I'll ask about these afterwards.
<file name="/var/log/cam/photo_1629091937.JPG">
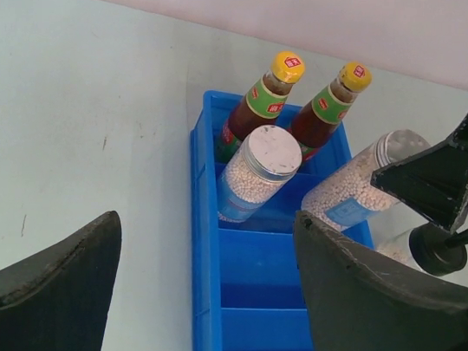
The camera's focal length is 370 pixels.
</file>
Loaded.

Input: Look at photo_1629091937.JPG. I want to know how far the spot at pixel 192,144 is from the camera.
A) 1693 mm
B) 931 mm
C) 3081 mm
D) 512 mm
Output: D) 512 mm
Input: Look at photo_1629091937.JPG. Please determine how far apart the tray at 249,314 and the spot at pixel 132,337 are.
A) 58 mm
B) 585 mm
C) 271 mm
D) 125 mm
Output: D) 125 mm
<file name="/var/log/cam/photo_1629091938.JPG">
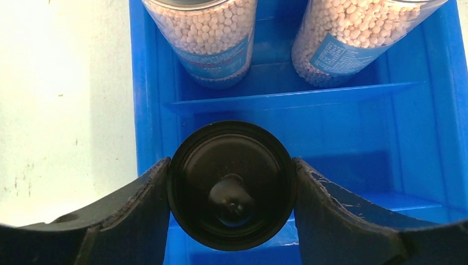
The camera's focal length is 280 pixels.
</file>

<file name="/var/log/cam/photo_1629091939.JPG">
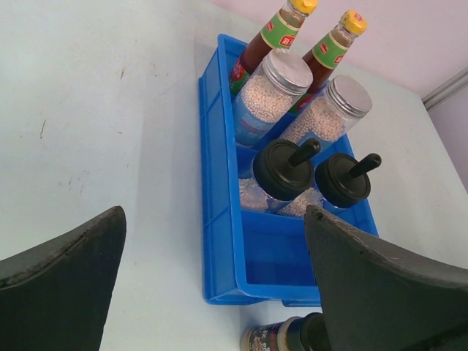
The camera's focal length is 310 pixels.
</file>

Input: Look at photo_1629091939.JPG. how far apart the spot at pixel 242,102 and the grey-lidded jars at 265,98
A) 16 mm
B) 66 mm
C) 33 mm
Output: C) 33 mm
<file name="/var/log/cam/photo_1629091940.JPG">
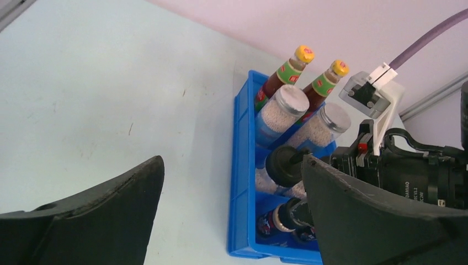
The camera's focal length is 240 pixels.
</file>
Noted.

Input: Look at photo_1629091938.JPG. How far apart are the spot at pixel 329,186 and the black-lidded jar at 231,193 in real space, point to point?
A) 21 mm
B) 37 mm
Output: B) 37 mm
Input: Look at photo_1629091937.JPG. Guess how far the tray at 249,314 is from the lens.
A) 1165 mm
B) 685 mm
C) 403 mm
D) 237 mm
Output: C) 403 mm
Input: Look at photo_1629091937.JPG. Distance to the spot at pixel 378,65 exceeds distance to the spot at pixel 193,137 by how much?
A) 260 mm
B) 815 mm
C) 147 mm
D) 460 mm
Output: A) 260 mm
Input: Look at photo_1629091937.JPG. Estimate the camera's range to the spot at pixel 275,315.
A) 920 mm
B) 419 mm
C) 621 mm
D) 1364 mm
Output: B) 419 mm
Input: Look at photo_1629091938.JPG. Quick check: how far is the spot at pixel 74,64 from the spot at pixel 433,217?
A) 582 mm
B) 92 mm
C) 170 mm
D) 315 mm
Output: D) 315 mm
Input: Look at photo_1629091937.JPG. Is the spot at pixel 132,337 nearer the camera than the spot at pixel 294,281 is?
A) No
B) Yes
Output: B) Yes
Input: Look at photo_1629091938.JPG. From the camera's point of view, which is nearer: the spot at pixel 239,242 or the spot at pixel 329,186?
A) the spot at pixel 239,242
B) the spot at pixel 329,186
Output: B) the spot at pixel 329,186
